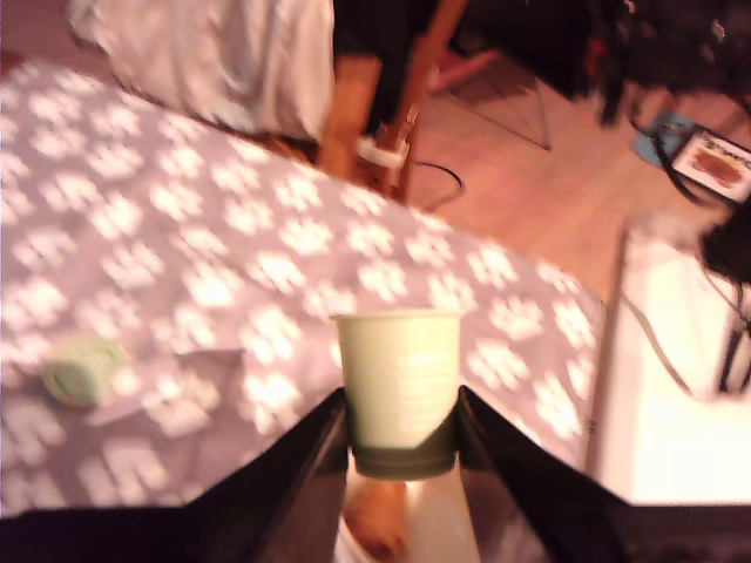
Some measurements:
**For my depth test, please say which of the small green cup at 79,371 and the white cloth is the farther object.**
white cloth

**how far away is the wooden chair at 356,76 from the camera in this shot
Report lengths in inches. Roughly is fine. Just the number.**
20

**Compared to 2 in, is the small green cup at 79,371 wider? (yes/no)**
No

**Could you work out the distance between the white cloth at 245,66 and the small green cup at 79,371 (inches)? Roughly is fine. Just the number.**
15

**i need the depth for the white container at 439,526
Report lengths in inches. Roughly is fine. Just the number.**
10

